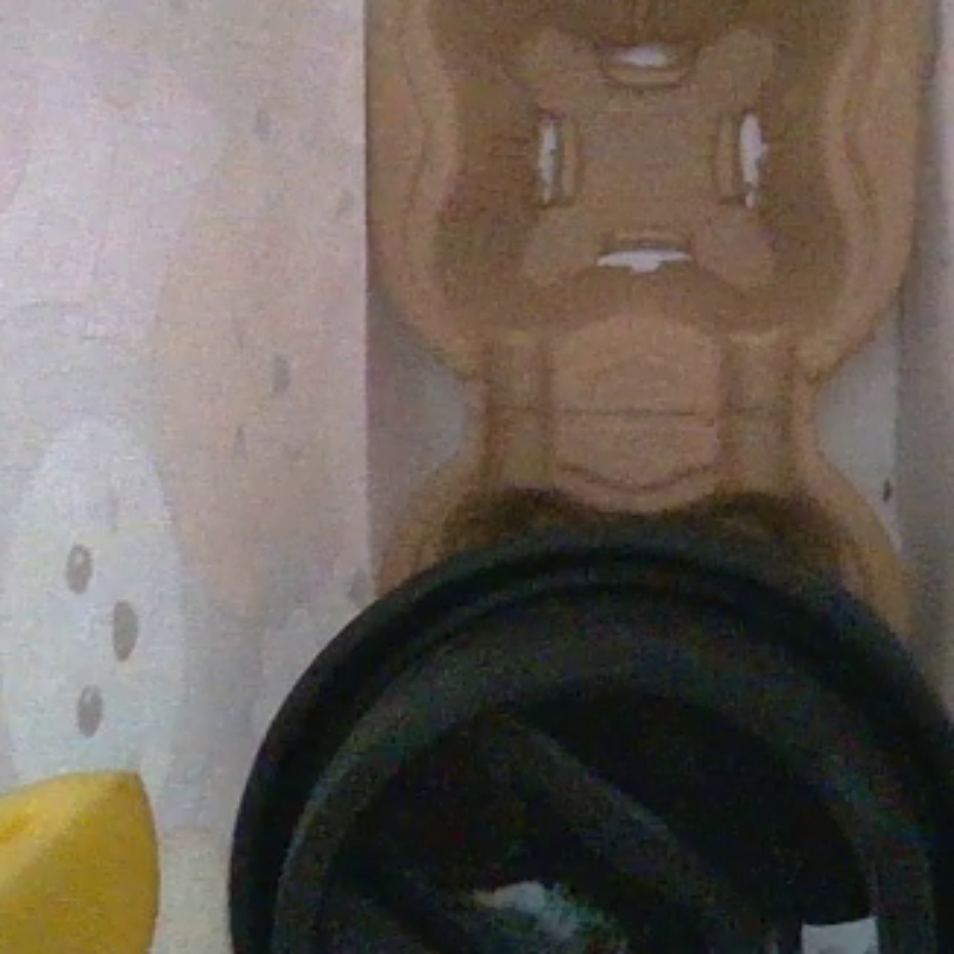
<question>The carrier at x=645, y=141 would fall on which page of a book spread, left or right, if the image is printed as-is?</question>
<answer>right</answer>
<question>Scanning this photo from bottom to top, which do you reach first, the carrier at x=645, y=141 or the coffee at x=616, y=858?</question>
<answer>the coffee</answer>
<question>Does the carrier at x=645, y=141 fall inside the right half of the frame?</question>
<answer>yes</answer>
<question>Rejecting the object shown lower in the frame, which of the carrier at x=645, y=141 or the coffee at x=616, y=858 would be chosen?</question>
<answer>the carrier</answer>
